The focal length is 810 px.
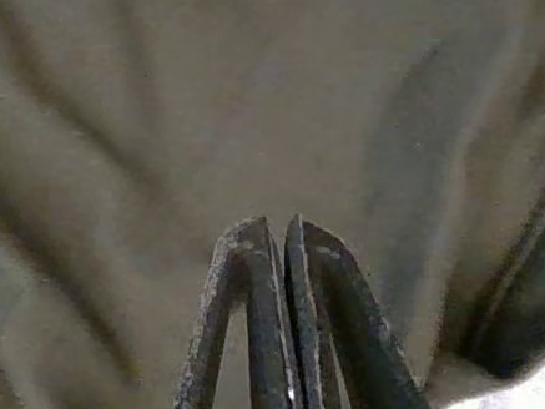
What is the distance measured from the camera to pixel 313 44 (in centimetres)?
17.6

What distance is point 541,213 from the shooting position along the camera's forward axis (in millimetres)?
190

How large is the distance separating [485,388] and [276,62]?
9.1cm

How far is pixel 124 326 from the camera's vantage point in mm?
175

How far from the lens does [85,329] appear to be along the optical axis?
173mm

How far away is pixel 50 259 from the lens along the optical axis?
0.17 m

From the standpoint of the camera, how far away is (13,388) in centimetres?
17.0

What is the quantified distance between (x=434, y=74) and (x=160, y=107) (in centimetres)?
5.9

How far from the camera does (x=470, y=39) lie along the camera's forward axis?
176 mm

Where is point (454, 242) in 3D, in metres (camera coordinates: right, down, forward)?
(0.041, 0.009, 0.185)

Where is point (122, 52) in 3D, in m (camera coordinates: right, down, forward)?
(-0.032, -0.032, 0.170)

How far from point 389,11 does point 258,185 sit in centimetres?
4.6

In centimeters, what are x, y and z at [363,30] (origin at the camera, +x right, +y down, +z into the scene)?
(1.9, -3.7, 17.6)

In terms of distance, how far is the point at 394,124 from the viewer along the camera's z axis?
180mm

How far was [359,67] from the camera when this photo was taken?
0.18 metres

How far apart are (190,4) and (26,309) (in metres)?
0.07

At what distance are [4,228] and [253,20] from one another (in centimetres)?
7.0

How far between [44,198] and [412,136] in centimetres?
8.1
